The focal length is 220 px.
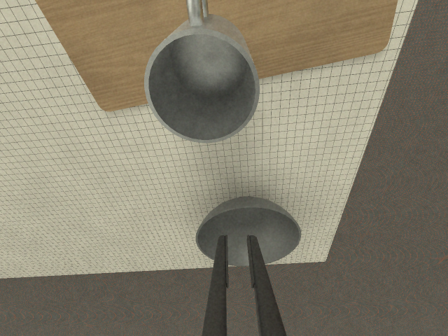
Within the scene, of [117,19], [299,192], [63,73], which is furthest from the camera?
[299,192]

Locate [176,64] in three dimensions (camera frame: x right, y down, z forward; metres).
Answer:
(-0.048, -0.103, 0.223)

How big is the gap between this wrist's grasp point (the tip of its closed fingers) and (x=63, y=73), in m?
0.246

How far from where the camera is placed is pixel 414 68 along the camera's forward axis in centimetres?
94.7

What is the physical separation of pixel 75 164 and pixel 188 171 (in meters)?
0.157

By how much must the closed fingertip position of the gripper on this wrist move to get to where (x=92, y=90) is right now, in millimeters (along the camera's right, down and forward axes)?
(-152, -130, 100)

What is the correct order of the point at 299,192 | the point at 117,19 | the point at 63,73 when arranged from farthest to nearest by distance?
the point at 299,192, the point at 63,73, the point at 117,19

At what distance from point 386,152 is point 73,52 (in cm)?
144.7

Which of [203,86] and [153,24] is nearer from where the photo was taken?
[153,24]

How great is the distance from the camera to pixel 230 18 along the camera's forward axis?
0.202 meters

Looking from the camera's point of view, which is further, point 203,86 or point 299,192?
point 299,192

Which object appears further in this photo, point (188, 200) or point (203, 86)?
point (188, 200)

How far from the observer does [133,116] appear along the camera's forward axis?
26.6cm

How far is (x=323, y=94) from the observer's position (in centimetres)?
24.8

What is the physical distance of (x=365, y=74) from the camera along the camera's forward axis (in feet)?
0.770

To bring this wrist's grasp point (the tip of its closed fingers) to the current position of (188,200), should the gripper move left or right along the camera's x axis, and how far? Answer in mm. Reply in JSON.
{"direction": "left", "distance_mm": 65}

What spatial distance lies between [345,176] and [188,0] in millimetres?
299

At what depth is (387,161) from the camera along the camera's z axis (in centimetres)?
126.3

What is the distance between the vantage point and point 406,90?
3.307 feet

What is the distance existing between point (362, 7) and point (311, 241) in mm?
371

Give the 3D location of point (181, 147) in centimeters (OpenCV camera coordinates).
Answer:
(-5.6, -2.7, 29.3)

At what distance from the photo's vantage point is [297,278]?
2182mm

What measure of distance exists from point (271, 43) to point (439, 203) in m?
1.916

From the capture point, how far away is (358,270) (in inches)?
81.60

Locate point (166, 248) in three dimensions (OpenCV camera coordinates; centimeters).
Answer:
(-11.6, 16.1, 44.7)

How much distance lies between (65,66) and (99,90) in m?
0.037
